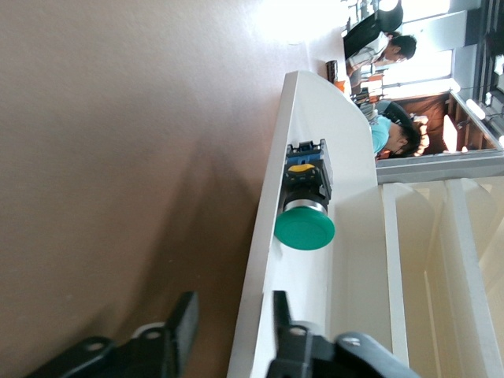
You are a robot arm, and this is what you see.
<question>Across and up/down, how far is the button near x=306, y=203 from where the TCP is pointing?</question>
<answer>0.04m to the right, then 0.05m up</answer>
